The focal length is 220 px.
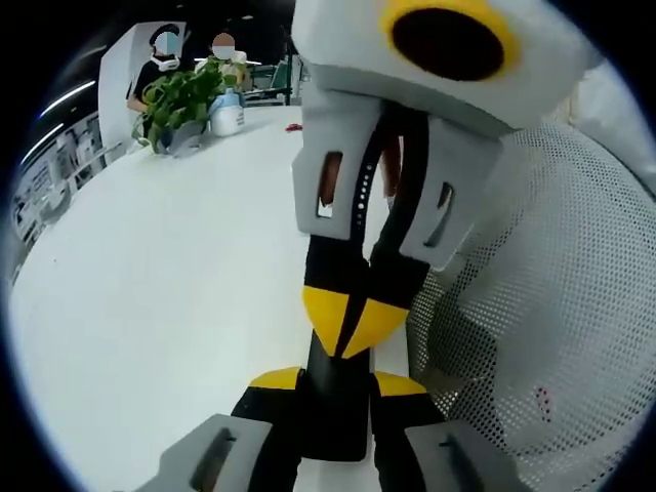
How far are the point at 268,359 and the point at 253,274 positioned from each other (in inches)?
3.05

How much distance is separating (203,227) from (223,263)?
2.89 inches

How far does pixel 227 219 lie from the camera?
22.6 cm

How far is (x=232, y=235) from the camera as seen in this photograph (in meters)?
0.21

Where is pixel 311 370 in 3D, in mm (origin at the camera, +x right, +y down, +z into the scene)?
(-15, 58, 104)

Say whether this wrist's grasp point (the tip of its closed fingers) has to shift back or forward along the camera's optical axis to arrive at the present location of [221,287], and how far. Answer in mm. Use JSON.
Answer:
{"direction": "forward", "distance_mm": 39}

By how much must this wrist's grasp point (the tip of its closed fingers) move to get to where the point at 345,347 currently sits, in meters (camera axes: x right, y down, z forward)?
(0.006, -0.005, -0.017)

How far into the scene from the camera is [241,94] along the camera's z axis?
1.566 ft

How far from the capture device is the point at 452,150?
62 mm

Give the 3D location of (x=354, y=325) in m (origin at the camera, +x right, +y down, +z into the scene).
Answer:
(0.007, 0.031, 0.103)

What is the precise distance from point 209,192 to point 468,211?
322 mm

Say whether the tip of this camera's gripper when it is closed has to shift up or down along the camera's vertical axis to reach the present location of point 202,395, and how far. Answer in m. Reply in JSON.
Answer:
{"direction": "down", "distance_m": 0.038}

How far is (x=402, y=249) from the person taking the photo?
8.5cm

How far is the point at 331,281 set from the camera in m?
0.09

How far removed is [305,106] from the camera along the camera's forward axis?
0.06 meters

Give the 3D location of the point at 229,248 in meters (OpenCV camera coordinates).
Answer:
(-0.109, -0.013, 0.195)

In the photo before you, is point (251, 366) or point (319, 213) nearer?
point (319, 213)

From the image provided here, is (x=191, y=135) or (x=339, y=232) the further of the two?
(x=191, y=135)

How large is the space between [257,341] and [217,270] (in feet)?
0.27

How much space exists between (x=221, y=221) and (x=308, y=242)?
11.0 centimetres

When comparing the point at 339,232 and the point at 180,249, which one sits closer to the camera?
the point at 339,232

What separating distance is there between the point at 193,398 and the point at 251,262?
127 mm

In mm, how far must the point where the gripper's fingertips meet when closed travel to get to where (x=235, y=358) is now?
71

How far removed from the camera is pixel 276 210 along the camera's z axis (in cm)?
24.6

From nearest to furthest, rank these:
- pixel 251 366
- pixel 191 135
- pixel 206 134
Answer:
pixel 251 366 → pixel 191 135 → pixel 206 134

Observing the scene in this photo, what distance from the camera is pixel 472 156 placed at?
0.204ft

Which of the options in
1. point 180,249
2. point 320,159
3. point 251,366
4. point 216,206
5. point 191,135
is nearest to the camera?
point 320,159
